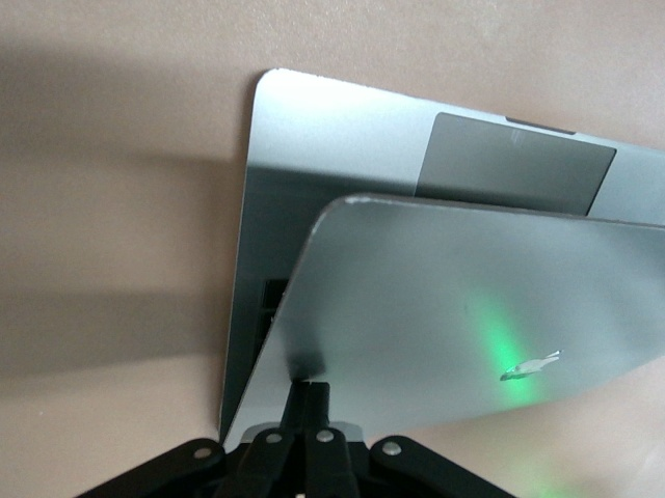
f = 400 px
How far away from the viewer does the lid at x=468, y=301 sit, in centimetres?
17.0
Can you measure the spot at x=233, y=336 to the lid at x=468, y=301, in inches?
4.5
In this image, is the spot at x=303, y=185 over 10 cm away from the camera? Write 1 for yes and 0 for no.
1
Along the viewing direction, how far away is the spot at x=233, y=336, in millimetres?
203
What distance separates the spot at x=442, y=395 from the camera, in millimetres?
251
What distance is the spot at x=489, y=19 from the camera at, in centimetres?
18.4
